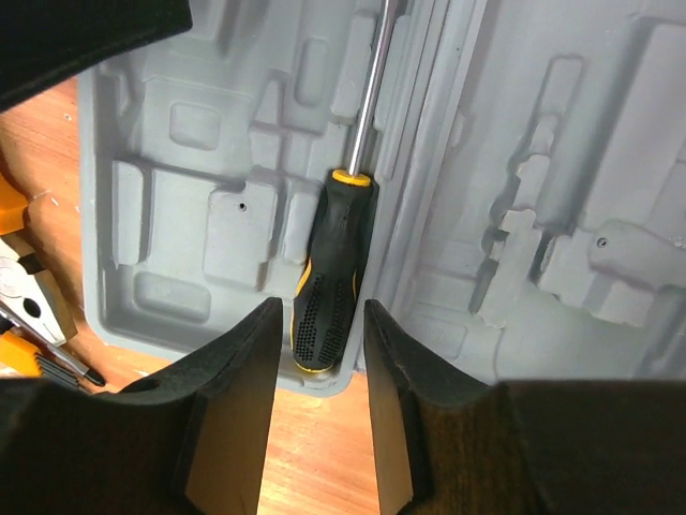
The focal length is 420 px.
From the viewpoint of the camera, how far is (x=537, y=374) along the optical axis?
0.189 m

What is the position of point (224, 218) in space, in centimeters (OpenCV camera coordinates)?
(-4.6, -1.4, 16.4)

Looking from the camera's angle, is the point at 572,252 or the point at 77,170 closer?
the point at 572,252

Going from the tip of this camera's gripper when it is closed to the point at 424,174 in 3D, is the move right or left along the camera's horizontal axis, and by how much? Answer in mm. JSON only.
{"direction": "right", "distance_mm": 38}

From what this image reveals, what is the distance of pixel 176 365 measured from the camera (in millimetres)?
88

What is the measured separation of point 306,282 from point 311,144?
0.053 meters

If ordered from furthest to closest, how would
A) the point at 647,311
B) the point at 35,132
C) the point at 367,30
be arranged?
the point at 35,132 → the point at 647,311 → the point at 367,30

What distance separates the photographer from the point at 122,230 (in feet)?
0.580

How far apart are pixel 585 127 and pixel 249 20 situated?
12.1 centimetres

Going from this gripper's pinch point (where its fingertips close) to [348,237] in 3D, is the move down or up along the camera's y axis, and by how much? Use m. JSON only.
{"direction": "up", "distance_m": 0.026}

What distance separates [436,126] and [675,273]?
10.9 centimetres

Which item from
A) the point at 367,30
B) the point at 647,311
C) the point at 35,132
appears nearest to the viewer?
the point at 367,30

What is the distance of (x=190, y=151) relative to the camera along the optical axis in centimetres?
16.4

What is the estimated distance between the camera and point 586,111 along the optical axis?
0.137m

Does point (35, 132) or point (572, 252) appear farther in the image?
point (35, 132)

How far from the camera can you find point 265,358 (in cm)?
11.1

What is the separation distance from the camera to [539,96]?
139 millimetres

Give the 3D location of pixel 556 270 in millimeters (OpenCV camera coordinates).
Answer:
(81, 6, 156)

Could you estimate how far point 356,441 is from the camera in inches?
8.51

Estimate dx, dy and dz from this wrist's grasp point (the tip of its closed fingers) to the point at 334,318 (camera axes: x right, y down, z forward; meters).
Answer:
(0.005, 0.005, 0.012)

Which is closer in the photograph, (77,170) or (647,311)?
(647,311)

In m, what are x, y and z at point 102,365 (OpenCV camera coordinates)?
(-0.126, 0.059, 0.220)

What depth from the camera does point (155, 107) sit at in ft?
0.528

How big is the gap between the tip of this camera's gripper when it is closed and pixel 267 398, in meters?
0.042

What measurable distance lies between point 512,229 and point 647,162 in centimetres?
4.8

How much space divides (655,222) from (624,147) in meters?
0.036
